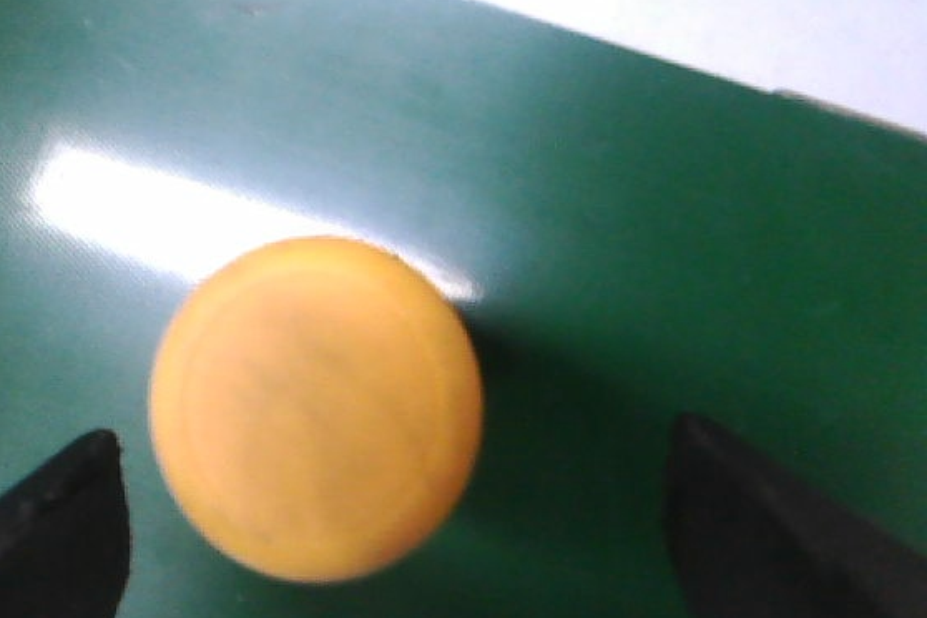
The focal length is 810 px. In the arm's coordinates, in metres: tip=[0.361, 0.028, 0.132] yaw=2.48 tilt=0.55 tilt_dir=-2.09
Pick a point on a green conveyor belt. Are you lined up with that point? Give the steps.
Green conveyor belt: pixel (647, 266)
Spot straight below the gripper: (406, 486)
Error right in the picture ≈ 0.046 m
Error up in the picture ≈ 0.037 m
Picture right, in the arm's axes = (cos(yaw), sin(yaw)) = (cos(2.48), sin(2.48)) = (-0.789, 0.614)
Picture up, in the arm's axes = (-sin(yaw), cos(yaw)) = (-0.614, -0.789)
Move = error right · picture right + error up · picture up = 0.046 · (-0.789, 0.614) + 0.037 · (-0.614, -0.789) = (-0.059, -0.001) m
New position = tip + move = (0.361, 0.028) + (-0.059, -0.001) = (0.302, 0.027) m
Length of the move = √((-0.059)² + (-0.001)²) = 0.059 m
Lined up (within 0.02 m)? 0.059 ≥ 0.02, so no
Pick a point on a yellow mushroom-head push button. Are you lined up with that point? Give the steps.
Yellow mushroom-head push button: pixel (314, 407)
Spot straight below the gripper: (406, 486)
Error right in the picture ≈ -0.010 m
Error up in the picture ≈ 0.011 m
Picture right, in the arm's axes = (cos(yaw), sin(yaw)) = (cos(2.48), sin(2.48)) = (-0.789, 0.614)
Picture up, in the arm's axes = (-sin(yaw), cos(yaw)) = (-0.614, -0.789)
Move = error right · picture right + error up · picture up = -0.010 · (-0.789, 0.614) + 0.011 · (-0.614, -0.789) = (0.001, -0.015) m
New position = tip + move = (0.361, 0.028) + (0.001, -0.015) = (0.362, 0.013) m
Length of the move = √(0.001² + (-0.015)²) = 0.015 m
Lined up (within 0.02 m)? 0.015 < 0.02, so yes
